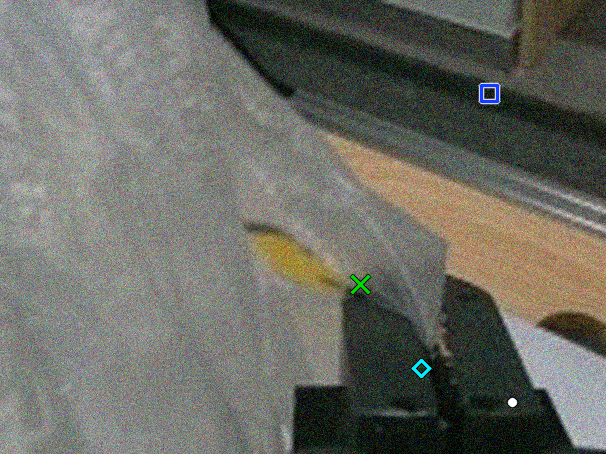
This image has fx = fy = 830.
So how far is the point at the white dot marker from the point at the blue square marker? 159.2 cm
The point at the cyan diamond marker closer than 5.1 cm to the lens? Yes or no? no
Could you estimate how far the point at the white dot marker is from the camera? 7.7 cm
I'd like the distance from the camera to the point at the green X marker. 11.4 cm
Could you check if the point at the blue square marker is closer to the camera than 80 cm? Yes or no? no
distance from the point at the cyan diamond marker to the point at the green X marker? 2.9 cm
